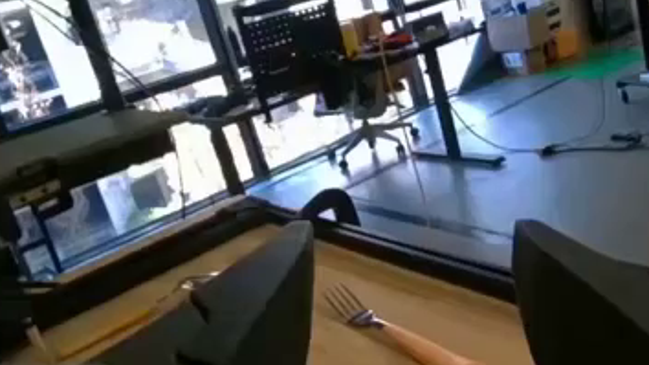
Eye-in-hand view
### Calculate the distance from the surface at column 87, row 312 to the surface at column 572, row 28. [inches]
225.3 inches

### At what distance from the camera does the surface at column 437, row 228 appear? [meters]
2.939 meters

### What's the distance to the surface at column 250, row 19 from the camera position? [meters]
2.778 meters

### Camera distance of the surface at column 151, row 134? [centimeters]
113.6 centimeters

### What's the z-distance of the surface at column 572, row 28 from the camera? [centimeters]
552.5 centimeters

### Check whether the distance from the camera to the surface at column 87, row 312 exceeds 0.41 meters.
yep

